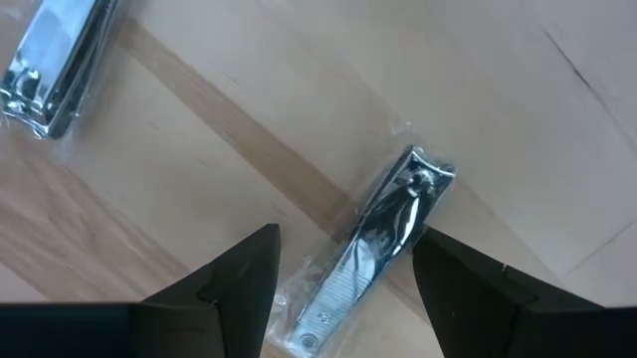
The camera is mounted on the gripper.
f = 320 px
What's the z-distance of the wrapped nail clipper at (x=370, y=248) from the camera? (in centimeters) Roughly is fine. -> About 10 centimeters from the camera.
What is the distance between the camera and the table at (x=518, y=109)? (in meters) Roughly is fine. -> The table at (x=518, y=109) sits about 0.10 meters away.
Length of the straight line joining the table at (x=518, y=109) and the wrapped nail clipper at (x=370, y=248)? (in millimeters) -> Around 64 millimeters.
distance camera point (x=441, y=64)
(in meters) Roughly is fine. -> Looks like 0.10 meters.
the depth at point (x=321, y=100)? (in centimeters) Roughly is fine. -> Approximately 10 centimeters.
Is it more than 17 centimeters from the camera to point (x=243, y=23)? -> nope
